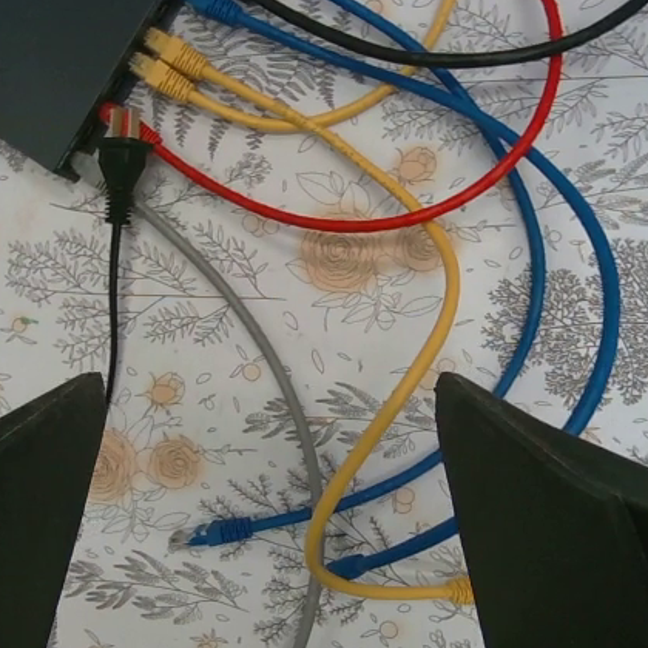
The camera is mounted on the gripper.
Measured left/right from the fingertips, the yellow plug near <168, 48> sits 0.05 metres left.
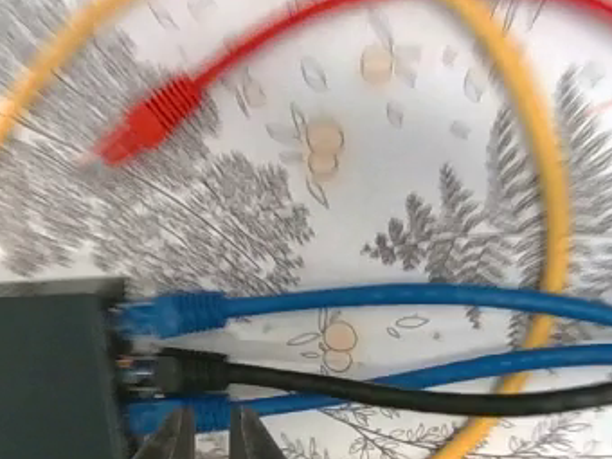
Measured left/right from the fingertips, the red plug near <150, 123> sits 0.02 metres left.
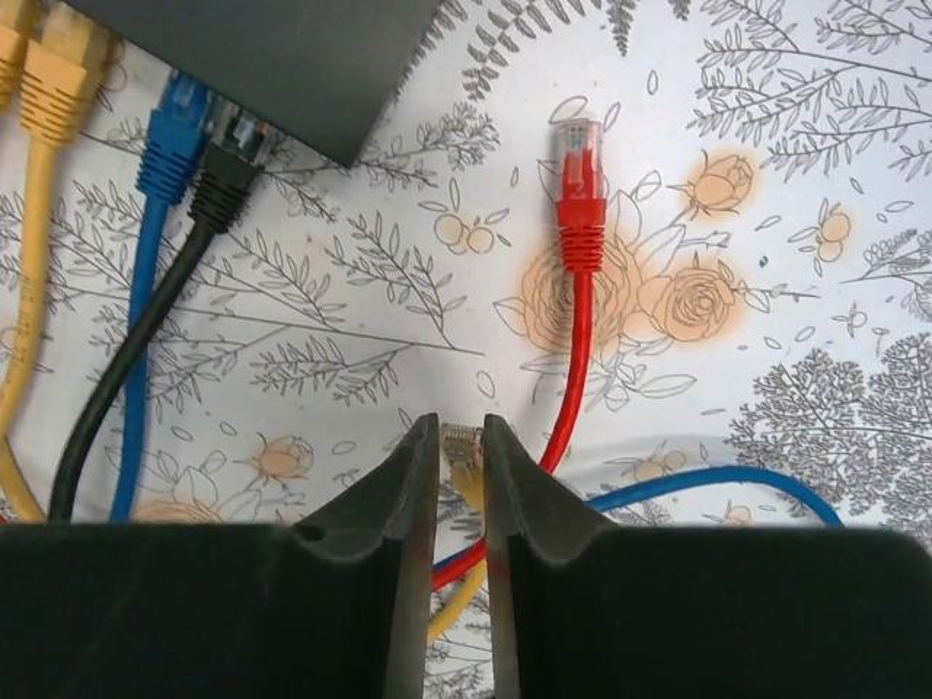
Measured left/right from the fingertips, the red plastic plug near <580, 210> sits 0.03 metres right.
